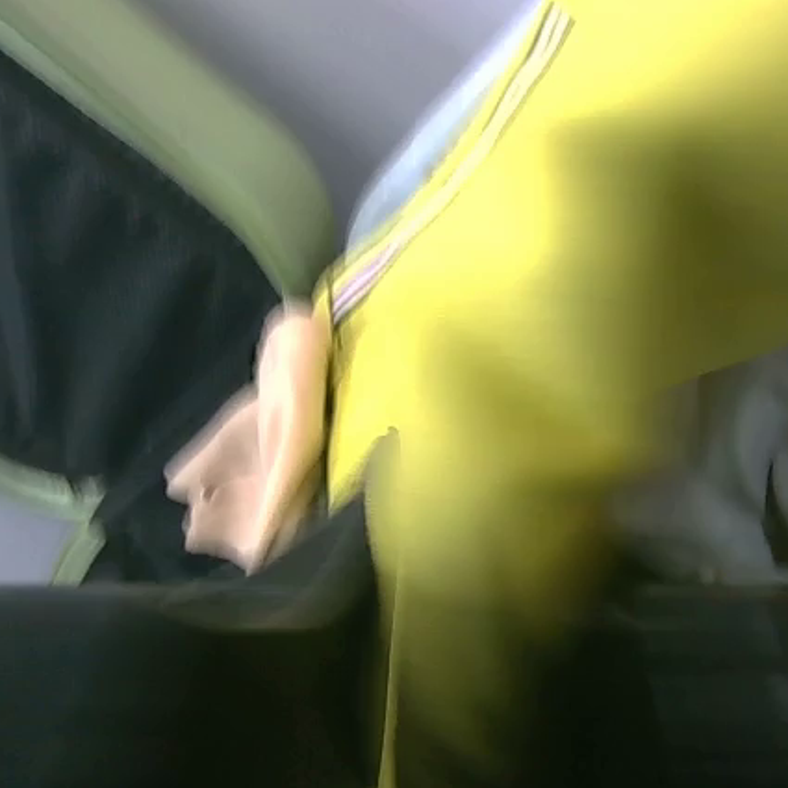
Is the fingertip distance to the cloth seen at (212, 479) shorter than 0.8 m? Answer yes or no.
yes
